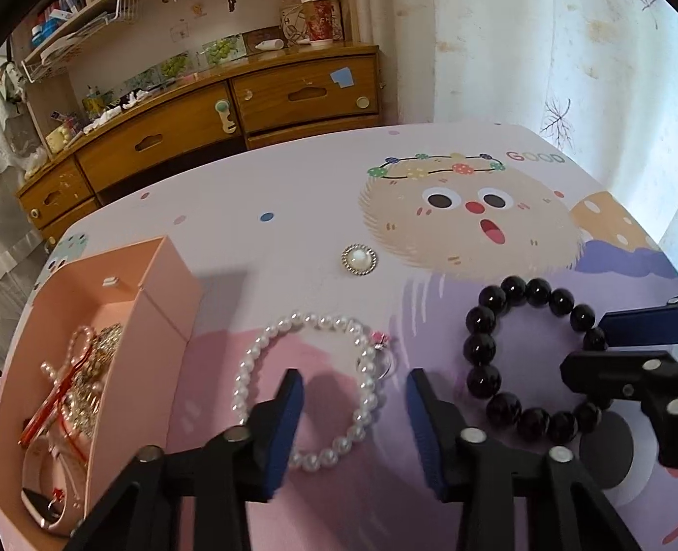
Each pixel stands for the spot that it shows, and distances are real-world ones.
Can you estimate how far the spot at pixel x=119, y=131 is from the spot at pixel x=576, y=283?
90.1 cm
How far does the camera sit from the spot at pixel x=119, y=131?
55.6 cm
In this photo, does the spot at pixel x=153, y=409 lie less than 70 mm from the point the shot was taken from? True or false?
False
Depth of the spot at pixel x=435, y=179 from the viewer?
23.1 cm
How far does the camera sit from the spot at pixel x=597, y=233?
17.5 cm
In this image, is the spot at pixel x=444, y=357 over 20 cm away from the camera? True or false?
False
